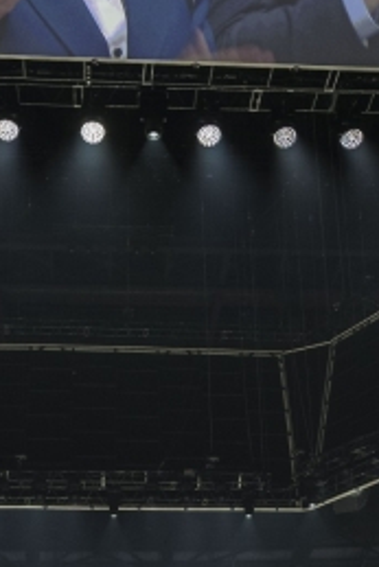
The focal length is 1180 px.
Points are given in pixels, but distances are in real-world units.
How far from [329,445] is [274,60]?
1273 cm

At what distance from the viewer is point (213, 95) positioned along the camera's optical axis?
14179mm

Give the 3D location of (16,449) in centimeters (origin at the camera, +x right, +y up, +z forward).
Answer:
(-333, -320, 2252)

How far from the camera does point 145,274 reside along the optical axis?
2035 centimetres

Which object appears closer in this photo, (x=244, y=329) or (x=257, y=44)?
(x=257, y=44)

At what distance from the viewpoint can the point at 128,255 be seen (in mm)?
19395

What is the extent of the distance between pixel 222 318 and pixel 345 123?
7.32 meters

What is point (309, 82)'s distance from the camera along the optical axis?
40.0 ft

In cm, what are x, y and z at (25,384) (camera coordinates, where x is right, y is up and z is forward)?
(-308, -189, 2205)

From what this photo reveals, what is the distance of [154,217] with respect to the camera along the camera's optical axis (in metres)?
17.8

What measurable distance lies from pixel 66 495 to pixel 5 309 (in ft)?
13.1

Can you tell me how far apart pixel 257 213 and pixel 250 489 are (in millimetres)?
6559

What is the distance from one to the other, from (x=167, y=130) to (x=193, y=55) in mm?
4385

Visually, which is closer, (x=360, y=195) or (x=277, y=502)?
(x=360, y=195)

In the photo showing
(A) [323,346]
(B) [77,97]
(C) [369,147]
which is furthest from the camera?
(A) [323,346]

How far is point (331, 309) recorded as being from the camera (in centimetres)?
2015

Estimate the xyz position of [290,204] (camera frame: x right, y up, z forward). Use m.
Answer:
(1.47, 1.15, 17.51)

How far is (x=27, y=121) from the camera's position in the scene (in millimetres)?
15375

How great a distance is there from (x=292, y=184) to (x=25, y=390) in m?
7.78

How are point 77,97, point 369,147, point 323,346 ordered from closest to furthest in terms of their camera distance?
point 77,97, point 369,147, point 323,346

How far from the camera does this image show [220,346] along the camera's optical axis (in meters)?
21.1

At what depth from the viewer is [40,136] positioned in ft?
51.9

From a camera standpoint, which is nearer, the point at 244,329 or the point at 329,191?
the point at 329,191
